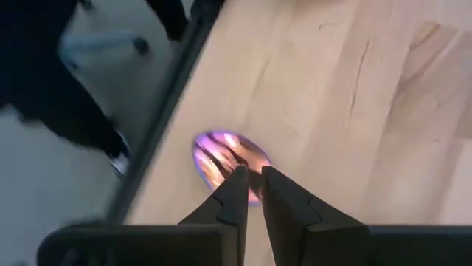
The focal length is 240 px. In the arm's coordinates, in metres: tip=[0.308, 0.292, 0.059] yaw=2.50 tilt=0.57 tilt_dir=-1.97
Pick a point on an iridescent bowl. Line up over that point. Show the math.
Iridescent bowl: pixel (228, 157)
Going straight down, the gripper lands at: (262, 177)
Error right in the picture: about -0.021 m
Error up in the picture: about 0.013 m
Picture right, in the arm's axes = (cos(yaw), sin(yaw)) = (cos(2.50), sin(2.50)) = (-0.801, 0.598)
Picture up, in the arm's axes = (-sin(yaw), cos(yaw)) = (-0.598, -0.801)
Move = error right * picture right + error up * picture up = -0.021 * (-0.801, 0.598) + 0.013 * (-0.598, -0.801) = (0.009, -0.023) m
New position = tip + move = (0.308, 0.292) + (0.009, -0.023) = (0.317, 0.269) m
Distance to move = sqrt(0.009^2 + (-0.023)^2) = 0.025 m
Lined up before the move (within 0.02 m)? 0.025 >= 0.02, so no
